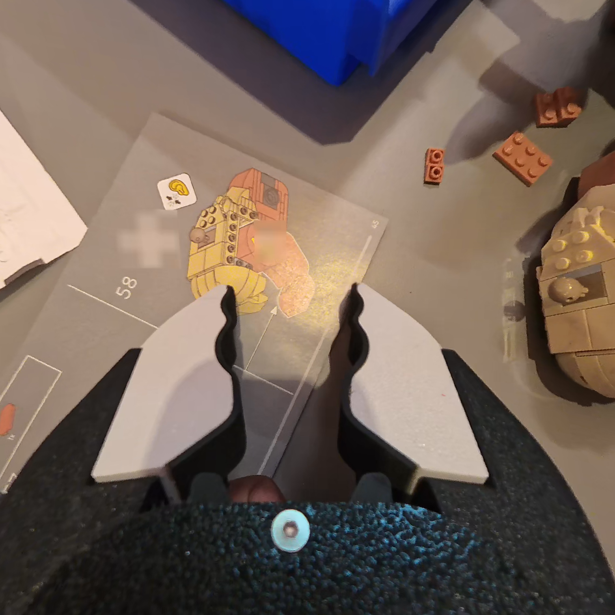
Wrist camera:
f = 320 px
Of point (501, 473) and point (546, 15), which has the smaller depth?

point (501, 473)

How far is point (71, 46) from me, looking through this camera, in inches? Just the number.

6.3

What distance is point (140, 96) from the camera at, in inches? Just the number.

6.3

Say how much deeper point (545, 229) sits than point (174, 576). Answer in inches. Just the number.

4.7

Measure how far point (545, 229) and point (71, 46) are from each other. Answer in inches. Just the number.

10.1

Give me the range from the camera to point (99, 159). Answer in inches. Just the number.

6.1

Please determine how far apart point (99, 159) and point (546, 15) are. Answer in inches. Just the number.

9.6

